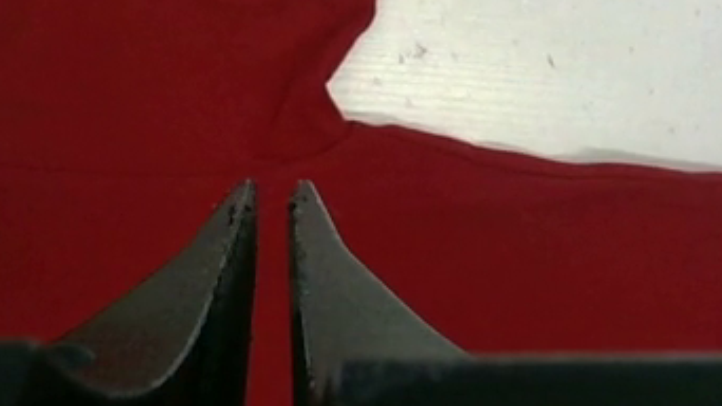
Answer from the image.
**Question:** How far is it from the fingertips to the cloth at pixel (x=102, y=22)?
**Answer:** 19.6 cm.

